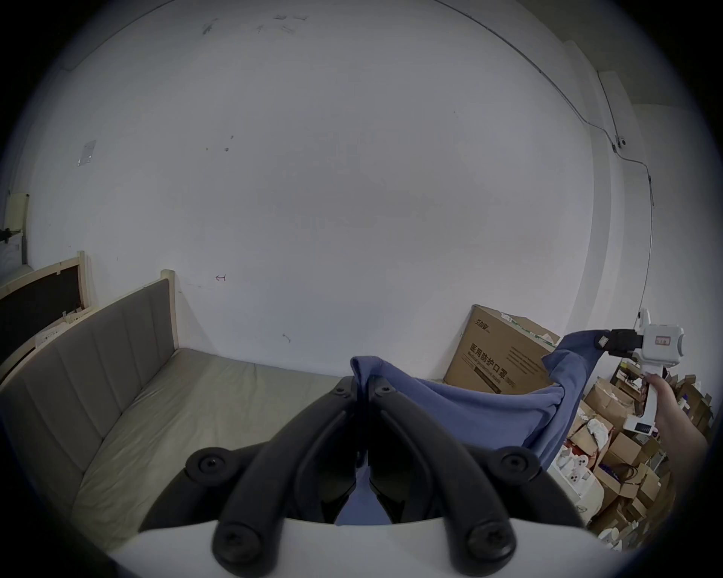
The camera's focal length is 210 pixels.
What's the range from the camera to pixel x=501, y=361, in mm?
816 millimeters
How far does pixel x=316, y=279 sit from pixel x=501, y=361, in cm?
91.2 centimeters
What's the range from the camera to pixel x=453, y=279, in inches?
39.8 inches
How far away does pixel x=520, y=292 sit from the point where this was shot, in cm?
113.5 centimeters
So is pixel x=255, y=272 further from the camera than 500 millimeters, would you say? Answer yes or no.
yes
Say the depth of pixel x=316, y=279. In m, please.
0.884 meters
